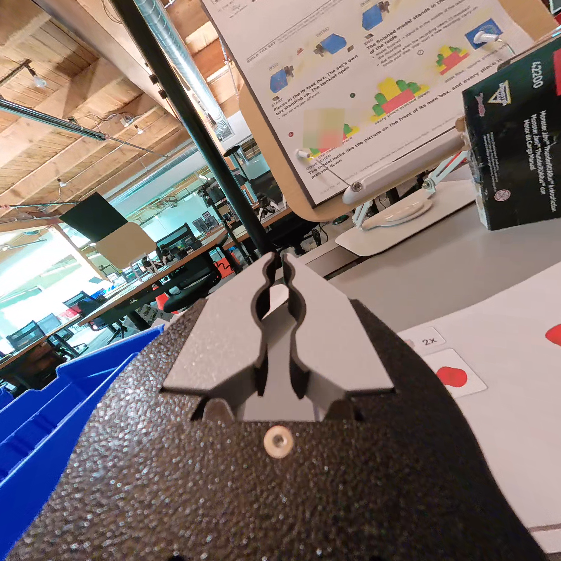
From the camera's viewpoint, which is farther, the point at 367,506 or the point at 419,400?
the point at 419,400

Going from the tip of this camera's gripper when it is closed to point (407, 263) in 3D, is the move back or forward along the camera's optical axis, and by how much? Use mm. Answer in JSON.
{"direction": "forward", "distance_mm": 130}

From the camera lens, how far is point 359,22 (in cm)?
29.4

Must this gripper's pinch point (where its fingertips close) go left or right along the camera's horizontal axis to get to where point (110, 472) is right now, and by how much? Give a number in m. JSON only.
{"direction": "left", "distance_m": 0.035}

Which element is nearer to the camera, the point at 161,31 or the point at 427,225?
the point at 427,225

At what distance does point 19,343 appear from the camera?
284.6 centimetres

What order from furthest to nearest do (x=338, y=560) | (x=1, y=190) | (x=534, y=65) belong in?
(x=1, y=190)
(x=534, y=65)
(x=338, y=560)

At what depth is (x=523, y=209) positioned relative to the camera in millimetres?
227

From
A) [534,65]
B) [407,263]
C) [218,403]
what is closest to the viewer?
[218,403]

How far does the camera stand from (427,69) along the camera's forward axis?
0.275 metres

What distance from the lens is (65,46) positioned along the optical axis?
2.840 m

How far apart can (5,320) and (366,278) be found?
6822mm

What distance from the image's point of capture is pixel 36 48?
2.675 m

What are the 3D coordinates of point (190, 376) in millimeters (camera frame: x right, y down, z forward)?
(-25, 27, 67)

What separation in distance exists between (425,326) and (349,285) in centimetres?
12.5

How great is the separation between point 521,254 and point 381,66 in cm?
26.6

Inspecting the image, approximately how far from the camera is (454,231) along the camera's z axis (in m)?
0.287

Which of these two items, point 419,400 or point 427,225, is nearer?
point 419,400

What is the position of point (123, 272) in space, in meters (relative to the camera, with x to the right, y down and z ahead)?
(-3.025, -0.155, 4.534)

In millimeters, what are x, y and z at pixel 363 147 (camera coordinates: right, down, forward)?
(99, -160, 283)

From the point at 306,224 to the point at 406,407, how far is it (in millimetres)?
2005

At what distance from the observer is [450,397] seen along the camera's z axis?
0.063 metres

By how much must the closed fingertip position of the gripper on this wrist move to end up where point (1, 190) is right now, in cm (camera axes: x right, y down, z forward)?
(-536.1, -170.7, 437.2)

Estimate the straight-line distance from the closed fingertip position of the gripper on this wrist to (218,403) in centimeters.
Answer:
10.5

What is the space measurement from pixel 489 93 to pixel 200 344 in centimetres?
29.9

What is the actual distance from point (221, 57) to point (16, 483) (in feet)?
19.490

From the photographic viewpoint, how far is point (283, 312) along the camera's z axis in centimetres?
34.0
